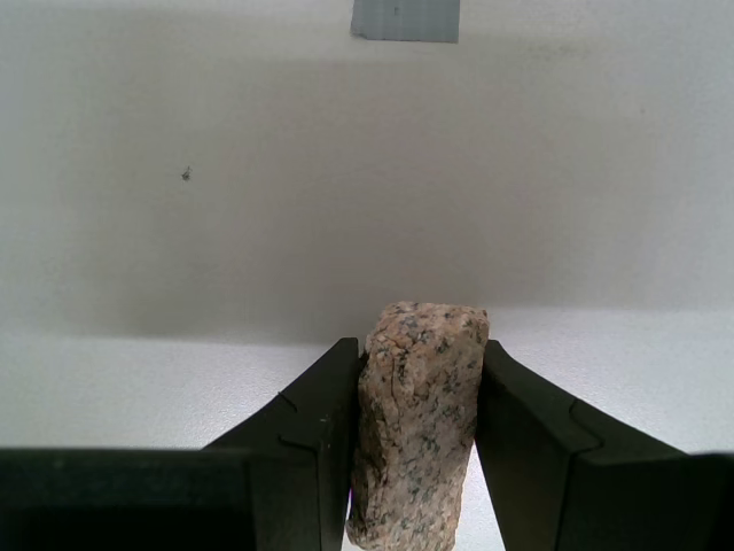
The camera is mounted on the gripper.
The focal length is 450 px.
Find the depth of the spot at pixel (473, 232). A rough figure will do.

0.12 metres

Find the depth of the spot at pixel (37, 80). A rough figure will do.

0.11 metres

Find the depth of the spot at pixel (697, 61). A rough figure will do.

0.12 metres

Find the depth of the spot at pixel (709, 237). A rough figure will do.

0.12 metres

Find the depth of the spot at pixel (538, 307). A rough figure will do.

0.12 metres

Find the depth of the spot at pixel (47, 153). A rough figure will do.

0.12 metres

